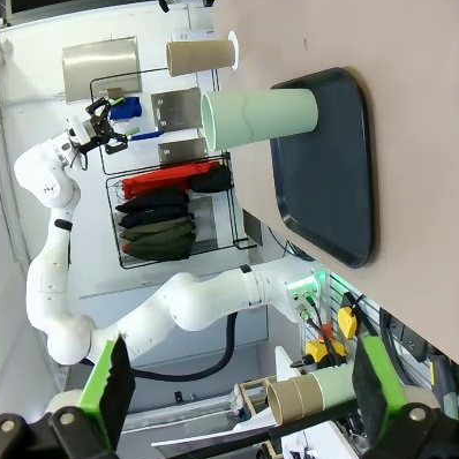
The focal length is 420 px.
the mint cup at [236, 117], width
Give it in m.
0.071 meters
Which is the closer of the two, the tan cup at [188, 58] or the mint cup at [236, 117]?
the mint cup
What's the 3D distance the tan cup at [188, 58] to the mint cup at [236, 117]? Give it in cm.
44.9 centimeters
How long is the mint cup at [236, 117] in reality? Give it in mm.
171 millimeters
